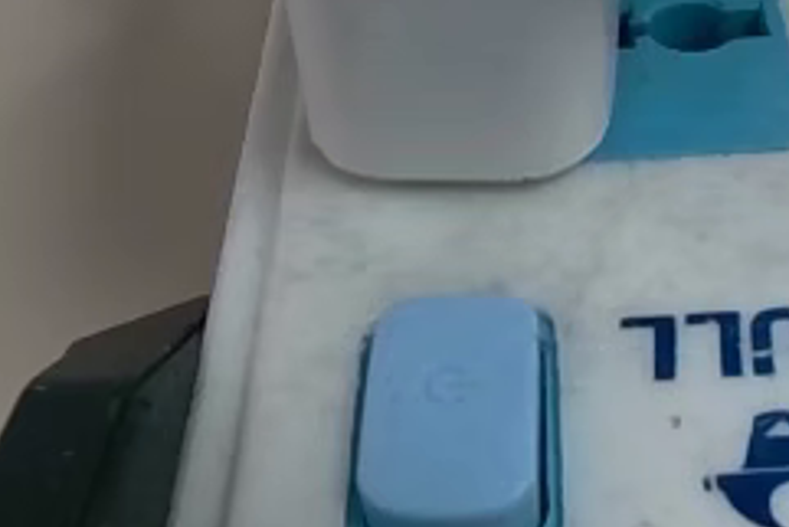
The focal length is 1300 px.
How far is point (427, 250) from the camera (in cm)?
9.7
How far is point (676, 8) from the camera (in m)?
0.113
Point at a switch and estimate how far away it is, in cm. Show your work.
Location: (453, 374)
Endpoints: (358, 425), (545, 425)
Span in pixels = 545 − 358 = 187 px
Physical span ≈ 1.2 cm
Distance = focal length × physical span ÷ span in pixels = 1300 × 1.2 ÷ 187 = 8.3 cm
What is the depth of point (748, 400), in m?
0.085
